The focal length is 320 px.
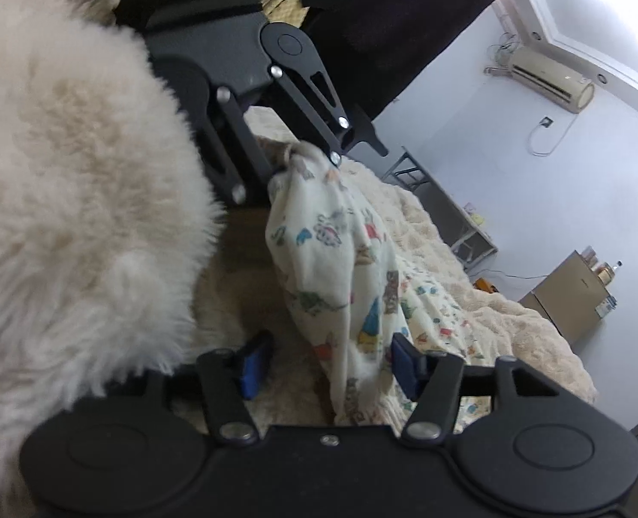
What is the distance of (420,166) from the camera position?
216.7 cm

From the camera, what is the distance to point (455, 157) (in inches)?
95.86

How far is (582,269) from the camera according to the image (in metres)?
1.173

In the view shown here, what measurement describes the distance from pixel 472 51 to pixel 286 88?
296.2 centimetres

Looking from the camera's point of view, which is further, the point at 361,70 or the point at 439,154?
the point at 439,154

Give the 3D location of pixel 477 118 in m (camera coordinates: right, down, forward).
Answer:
(1.401, -1.268, 2.364)

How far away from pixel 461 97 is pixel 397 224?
2.237m

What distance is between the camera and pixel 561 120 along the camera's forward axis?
1761mm

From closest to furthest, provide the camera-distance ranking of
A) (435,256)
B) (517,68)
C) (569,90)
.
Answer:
(435,256), (569,90), (517,68)

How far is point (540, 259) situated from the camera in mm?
1681

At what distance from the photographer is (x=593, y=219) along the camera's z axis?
1.450m

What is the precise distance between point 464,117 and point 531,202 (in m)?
1.109

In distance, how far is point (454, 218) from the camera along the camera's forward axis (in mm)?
1994

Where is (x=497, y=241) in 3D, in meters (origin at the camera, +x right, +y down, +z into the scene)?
(1.239, -0.130, 1.959)

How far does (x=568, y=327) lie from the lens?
1161mm

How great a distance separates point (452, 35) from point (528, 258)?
187.9cm

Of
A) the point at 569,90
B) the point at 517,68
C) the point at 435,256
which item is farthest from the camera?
the point at 517,68

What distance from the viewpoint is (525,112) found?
2020mm

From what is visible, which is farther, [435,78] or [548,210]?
[435,78]

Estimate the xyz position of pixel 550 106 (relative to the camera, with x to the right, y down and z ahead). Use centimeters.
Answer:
(188.0, -127.0, 184.8)

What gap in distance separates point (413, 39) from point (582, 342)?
7.887 ft

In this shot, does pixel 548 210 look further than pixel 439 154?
No

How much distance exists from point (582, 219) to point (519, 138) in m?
0.874
